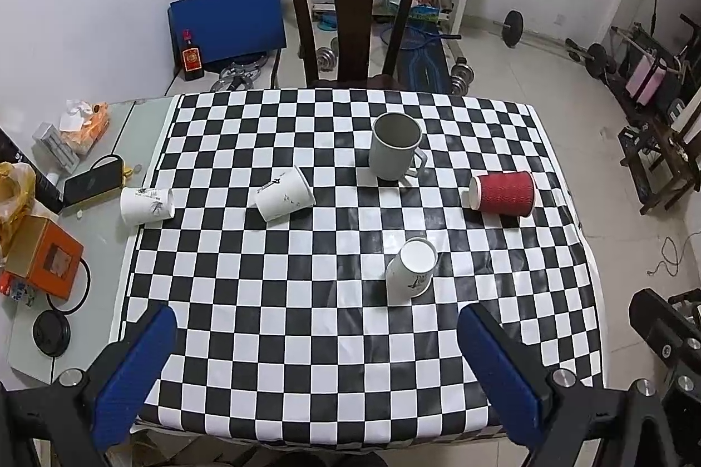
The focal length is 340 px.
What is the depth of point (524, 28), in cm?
207.8
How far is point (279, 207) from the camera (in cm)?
53.0
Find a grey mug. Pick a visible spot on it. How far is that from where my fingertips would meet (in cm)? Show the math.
Where the fingertips would meet: pixel (314, 293), depth ≈ 13.1 cm
Grey mug: pixel (396, 135), depth ≈ 57.2 cm
Forward = object depth - fingertip depth = 57.2 - 13.1 = 44.1 cm
Right of the fingertips ≈ 14.2 cm
Down from the fingertips ≈ -15.4 cm
Total distance = sqrt(forward^2 + right^2 + down^2) = sqrt(44.1^2 + 14.2^2 + (-15.4)^2) = 48.8 cm
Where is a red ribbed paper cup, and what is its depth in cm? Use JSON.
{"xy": [502, 193], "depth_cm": 51.3}
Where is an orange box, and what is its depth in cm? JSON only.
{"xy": [44, 256], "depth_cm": 43.1}
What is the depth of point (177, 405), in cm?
41.0
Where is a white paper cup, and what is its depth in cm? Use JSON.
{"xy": [143, 205], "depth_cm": 51.9}
